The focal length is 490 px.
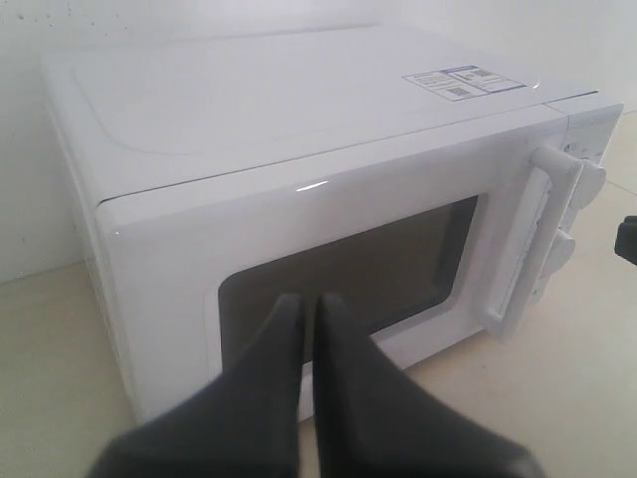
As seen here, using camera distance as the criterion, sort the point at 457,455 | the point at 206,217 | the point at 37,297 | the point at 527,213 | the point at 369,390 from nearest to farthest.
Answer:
the point at 457,455
the point at 369,390
the point at 206,217
the point at 527,213
the point at 37,297

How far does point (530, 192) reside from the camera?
389 millimetres

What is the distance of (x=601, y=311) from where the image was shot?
55.9 cm

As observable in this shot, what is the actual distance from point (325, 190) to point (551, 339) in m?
0.368

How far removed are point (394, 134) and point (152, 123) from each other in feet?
0.541

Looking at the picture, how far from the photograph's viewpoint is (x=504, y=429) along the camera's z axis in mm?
435

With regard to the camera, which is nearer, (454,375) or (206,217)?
(206,217)

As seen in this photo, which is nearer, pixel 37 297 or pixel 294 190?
pixel 294 190

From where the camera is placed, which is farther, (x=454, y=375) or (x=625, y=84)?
(x=625, y=84)

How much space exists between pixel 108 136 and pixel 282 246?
0.442 feet

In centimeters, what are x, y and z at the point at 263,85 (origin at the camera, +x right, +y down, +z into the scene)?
(-4.4, -10.9, 40.8)

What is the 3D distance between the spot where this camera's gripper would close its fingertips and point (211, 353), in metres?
0.200

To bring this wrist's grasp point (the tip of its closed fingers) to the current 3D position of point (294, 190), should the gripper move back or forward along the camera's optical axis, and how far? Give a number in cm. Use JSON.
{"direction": "forward", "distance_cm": 15.7}

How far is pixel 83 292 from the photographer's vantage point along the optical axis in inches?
22.00

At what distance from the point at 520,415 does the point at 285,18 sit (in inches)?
18.21

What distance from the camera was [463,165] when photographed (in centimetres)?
33.5

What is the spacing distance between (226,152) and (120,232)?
88 mm

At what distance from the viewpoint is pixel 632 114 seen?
104.9 cm

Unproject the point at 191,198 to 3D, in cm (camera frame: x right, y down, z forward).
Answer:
(-6.6, -1.0, 26.0)

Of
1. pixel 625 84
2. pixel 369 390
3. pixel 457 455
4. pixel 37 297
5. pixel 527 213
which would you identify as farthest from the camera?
pixel 625 84

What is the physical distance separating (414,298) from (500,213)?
0.098 metres

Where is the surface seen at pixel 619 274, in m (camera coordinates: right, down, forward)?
(0.374, 0.071, 0.611)

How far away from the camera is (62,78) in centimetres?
39.9

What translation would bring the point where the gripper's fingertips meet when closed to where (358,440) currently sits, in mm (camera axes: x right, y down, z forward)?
(3, -5, -61)

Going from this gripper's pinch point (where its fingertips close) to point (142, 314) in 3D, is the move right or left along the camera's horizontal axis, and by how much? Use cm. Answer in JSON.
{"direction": "left", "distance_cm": 9.4}

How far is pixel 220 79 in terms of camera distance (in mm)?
418

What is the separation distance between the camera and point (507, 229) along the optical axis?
405 millimetres
